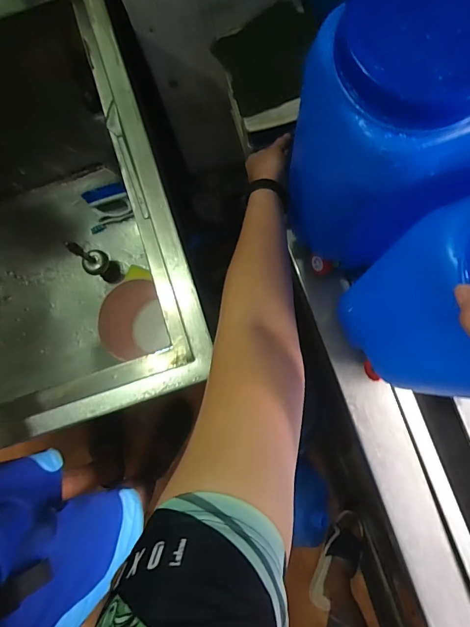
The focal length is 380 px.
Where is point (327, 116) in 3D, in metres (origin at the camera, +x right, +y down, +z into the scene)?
(0.079, -0.169, 0.322)

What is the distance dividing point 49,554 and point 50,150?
3.001ft

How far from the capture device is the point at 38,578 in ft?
1.793

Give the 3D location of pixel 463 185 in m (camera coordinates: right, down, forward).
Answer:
(0.190, -0.106, 0.312)

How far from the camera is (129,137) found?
0.454 metres

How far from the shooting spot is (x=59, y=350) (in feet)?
2.788

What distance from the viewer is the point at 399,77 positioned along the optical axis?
25.0 cm

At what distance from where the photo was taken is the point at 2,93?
84.7 cm

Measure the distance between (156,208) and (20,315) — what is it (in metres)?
0.605

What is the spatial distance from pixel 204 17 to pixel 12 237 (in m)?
0.673

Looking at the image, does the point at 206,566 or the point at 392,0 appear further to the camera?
the point at 392,0

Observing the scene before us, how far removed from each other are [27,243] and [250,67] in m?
0.693

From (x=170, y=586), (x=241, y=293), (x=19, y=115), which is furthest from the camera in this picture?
(x=19, y=115)

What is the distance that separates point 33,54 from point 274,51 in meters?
0.674

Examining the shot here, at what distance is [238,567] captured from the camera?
17.7 centimetres

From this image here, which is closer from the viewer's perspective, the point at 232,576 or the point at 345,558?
the point at 232,576

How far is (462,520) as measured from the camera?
587 millimetres

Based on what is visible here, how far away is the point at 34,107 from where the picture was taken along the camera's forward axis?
91.6cm

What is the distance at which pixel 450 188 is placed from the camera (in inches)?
12.32

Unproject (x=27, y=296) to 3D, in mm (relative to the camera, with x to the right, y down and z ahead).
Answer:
(-479, -39, 869)

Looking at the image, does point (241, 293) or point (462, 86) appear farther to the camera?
point (241, 293)

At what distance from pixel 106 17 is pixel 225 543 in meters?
0.581

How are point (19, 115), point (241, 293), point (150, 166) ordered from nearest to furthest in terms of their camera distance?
point (241, 293), point (150, 166), point (19, 115)
